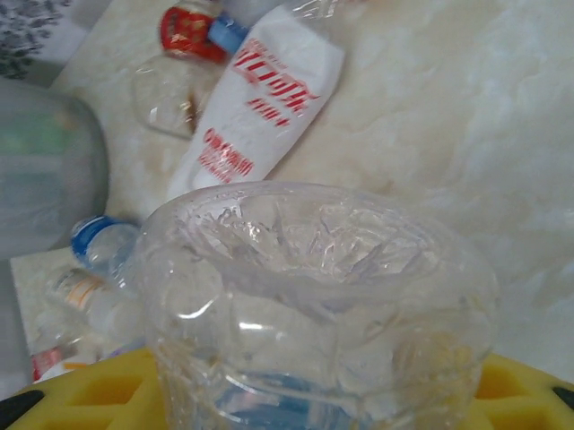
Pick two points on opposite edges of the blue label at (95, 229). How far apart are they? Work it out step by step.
Physical size ~ 5.3 cm
Edge pixels: (74, 253), (108, 216)
Apparent size = sqrt((108 - 74)**2 + (253 - 216)**2) = 50 px
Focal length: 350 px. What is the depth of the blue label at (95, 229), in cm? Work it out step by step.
Distance from the camera = focal length * physical size / apparent size = 350 * 5.3 / 50 = 37.1 cm
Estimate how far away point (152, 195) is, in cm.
40.1
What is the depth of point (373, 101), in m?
0.25
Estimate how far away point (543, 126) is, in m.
0.20
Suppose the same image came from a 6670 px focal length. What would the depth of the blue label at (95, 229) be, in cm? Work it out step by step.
Distance from the camera = focal length * physical size / apparent size = 6670 * 5.3 / 50 = 707.0 cm
